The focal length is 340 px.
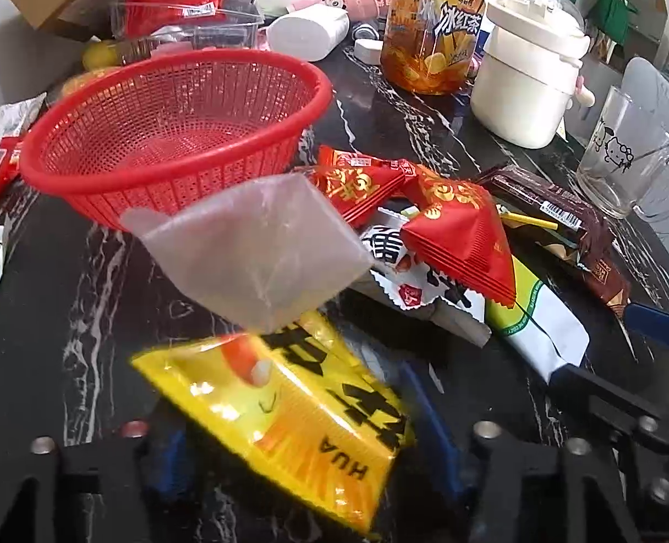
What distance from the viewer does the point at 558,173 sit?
0.270 meters

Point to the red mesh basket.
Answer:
(177, 122)

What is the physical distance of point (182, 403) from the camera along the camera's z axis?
0.074 m

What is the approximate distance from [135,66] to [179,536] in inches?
11.00

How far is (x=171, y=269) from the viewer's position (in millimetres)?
72

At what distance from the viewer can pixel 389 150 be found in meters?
0.235

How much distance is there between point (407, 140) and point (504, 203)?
0.323 ft

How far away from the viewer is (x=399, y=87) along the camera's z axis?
0.331m

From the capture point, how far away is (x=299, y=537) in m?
0.087

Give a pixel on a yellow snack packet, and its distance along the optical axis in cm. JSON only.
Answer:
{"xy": [303, 414], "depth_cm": 8.5}

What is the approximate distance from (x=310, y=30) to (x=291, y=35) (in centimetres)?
2.3

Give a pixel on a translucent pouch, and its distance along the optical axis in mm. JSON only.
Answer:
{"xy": [249, 248], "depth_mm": 82}

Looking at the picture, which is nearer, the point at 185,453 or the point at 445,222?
the point at 185,453

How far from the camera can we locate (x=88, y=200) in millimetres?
111

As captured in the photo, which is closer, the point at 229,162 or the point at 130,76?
the point at 229,162

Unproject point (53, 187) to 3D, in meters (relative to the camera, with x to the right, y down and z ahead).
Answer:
(-0.107, -0.033, 0.094)

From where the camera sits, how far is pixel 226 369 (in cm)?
8.4

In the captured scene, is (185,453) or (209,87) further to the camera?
(209,87)

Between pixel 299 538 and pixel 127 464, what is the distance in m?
0.065

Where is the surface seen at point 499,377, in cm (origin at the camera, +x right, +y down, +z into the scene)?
(7.5, 4.7, 13.4)
